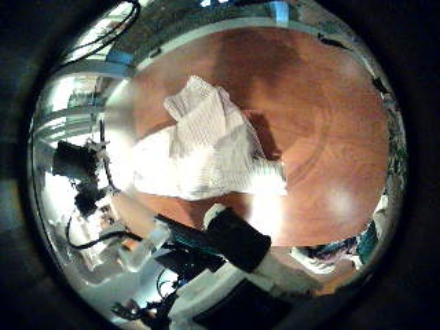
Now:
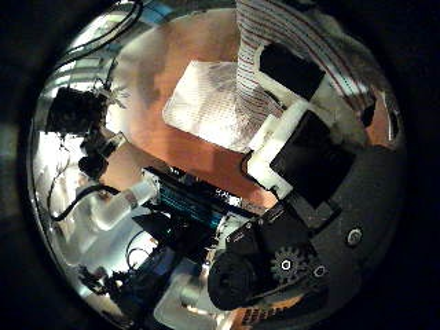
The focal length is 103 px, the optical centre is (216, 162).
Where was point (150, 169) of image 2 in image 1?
[160, 217]
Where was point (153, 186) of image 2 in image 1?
[165, 231]
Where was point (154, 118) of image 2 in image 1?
hidden
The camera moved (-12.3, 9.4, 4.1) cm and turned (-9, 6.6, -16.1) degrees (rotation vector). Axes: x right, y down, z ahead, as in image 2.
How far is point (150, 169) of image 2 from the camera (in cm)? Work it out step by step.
Match in image 1: (160, 217)
Lens distortion: too large to triangulate
Estimated depth ≈ 47.1 cm
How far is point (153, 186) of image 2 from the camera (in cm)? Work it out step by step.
Match in image 1: (165, 231)
Lens distortion: too large to triangulate
Estimated depth ≈ 44.9 cm
